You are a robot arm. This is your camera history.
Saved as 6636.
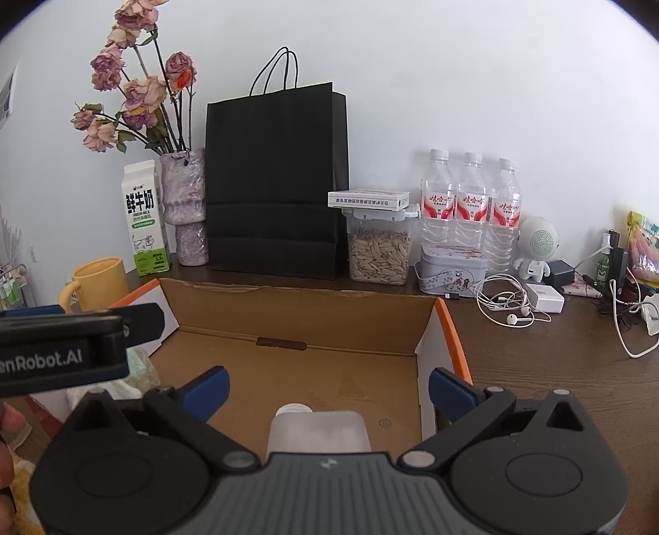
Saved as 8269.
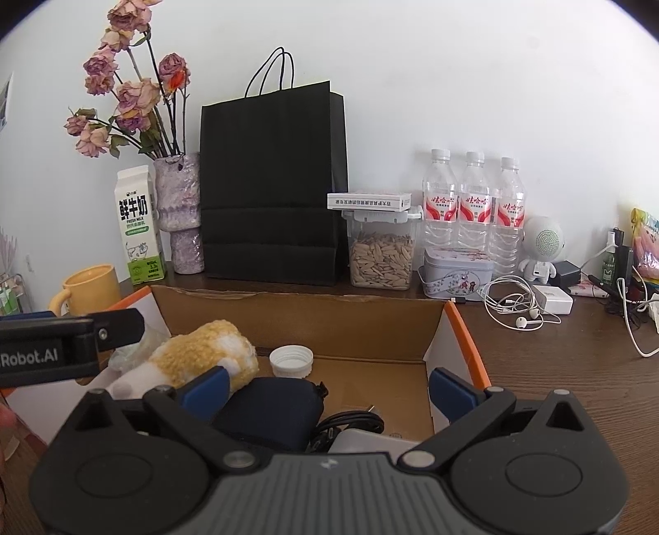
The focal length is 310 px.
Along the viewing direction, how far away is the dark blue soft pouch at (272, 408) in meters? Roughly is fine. 0.19
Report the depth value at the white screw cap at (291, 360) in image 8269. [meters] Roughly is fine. 0.28
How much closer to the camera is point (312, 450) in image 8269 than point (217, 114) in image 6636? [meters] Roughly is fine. 0.29
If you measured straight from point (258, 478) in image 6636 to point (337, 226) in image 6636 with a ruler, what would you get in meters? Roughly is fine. 0.46
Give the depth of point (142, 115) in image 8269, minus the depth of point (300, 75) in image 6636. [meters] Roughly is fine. -0.10
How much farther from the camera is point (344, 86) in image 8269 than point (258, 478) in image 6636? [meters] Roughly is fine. 0.41
